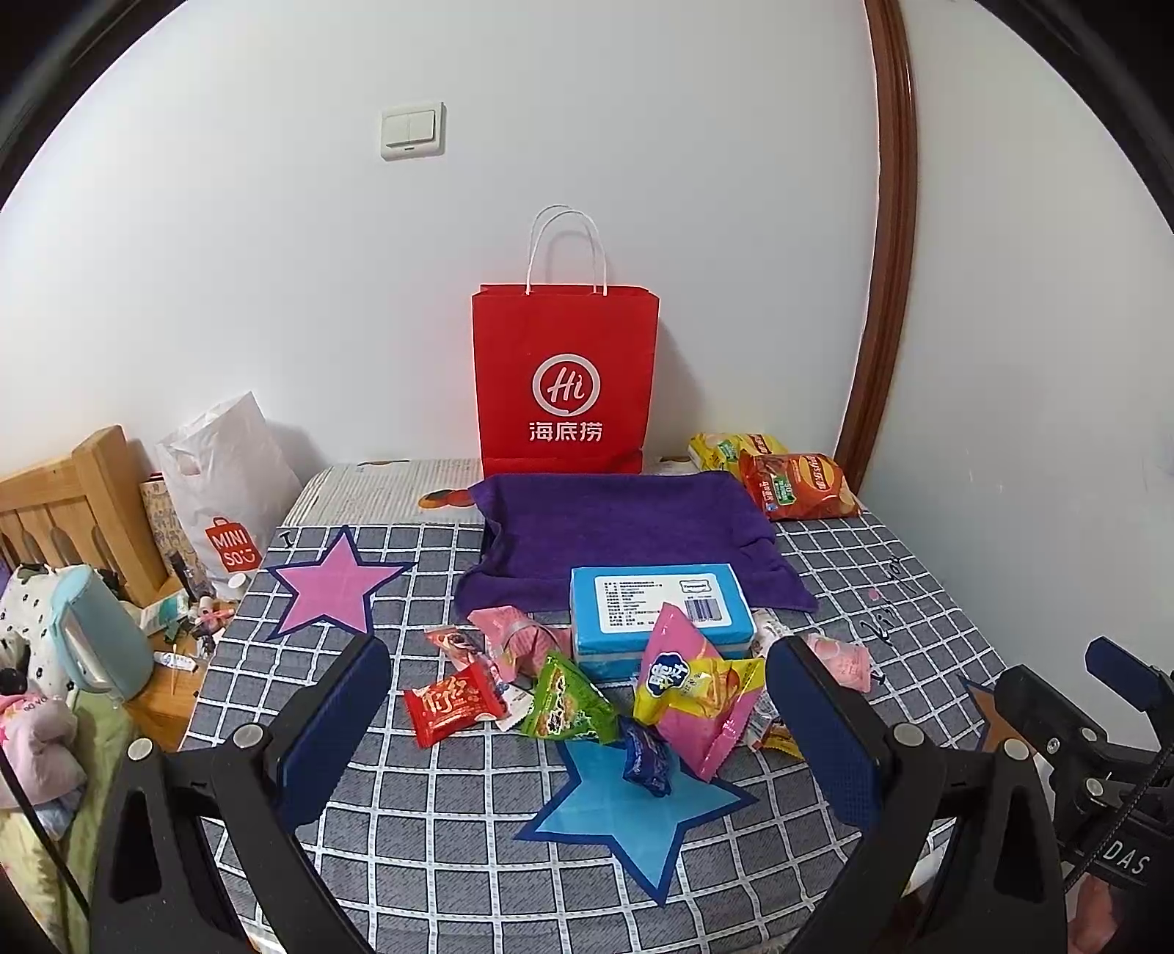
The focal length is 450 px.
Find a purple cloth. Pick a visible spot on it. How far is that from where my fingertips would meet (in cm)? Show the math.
Where the fingertips would meet: pixel (578, 627), depth ~ 13.1 cm
Purple cloth: pixel (624, 533), depth ~ 55.2 cm
Forward = object depth - fingertip depth = 55.2 - 13.1 = 42.1 cm
Right of the fingertips ~ 5.6 cm
Down from the fingertips ~ -0.6 cm
Total distance = sqrt(forward**2 + right**2 + down**2) = sqrt(42.1**2 + 5.6**2 + (-0.6)**2) = 42.5 cm
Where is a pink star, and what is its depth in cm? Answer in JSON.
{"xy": [331, 591], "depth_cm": 43.9}
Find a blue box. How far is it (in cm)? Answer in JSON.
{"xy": [607, 627], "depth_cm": 35.9}
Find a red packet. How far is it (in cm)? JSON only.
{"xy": [453, 703], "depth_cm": 32.6}
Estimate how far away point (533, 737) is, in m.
0.325
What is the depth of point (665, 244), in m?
0.571
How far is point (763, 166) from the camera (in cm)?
50.7
